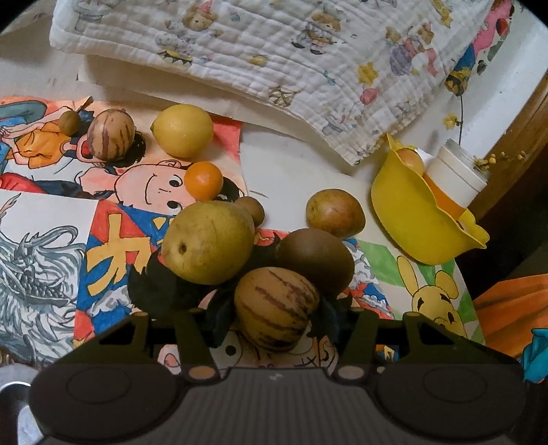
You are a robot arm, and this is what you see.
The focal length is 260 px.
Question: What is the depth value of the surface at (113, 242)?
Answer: Around 5.9 in.

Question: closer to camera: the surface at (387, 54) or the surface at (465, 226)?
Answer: The surface at (387, 54).

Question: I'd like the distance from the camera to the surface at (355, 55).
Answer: Around 8.7 in.

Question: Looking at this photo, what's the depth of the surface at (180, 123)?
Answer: Around 8.3 in.

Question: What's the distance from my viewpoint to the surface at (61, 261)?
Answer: Around 4.8 in.

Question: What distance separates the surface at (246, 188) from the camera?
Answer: Around 10.2 in.

